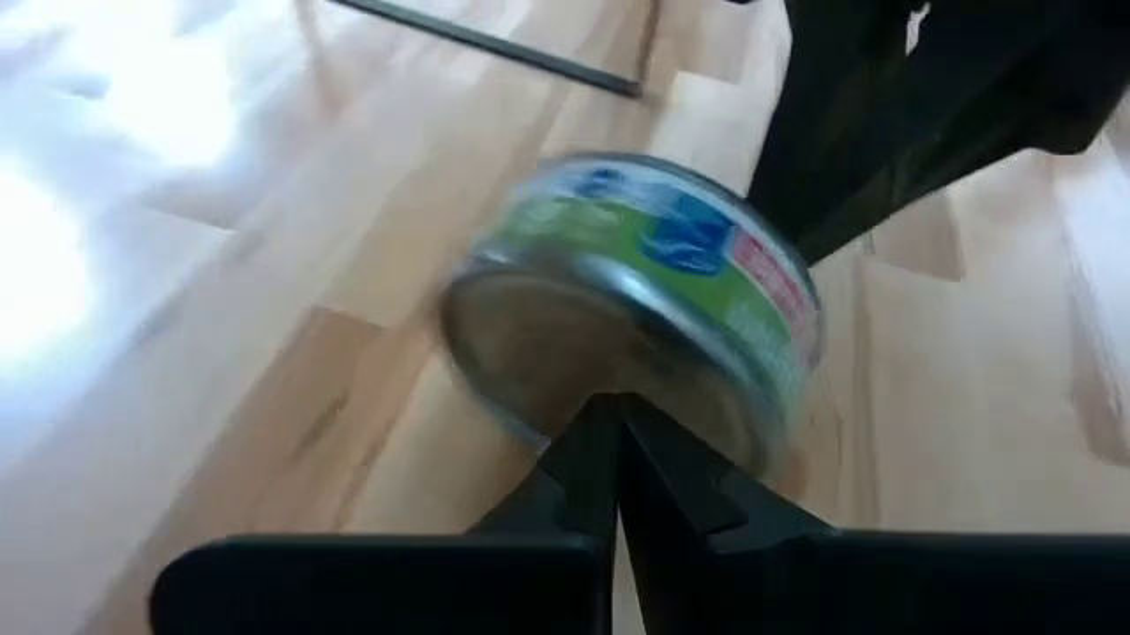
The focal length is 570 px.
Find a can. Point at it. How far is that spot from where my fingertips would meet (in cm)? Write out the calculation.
Where the fingertips would meet: pixel (621, 423), depth ~ 11.0 cm
Can: pixel (632, 290), depth ~ 9.6 cm
Ahead = object depth - fingertip depth = 9.6 - 11.0 = -1.4 cm
Right of the fingertips ~ 0.1 cm
Down from the fingertips ~ -2.5 cm
Distance = sqrt(ahead**2 + right**2 + down**2) = sqrt((-1.4)**2 + 0.1**2 + (-2.5)**2) = 2.9 cm
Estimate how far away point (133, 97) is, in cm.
24.2
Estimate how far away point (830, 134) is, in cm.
11.5
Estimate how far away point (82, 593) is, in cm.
13.3
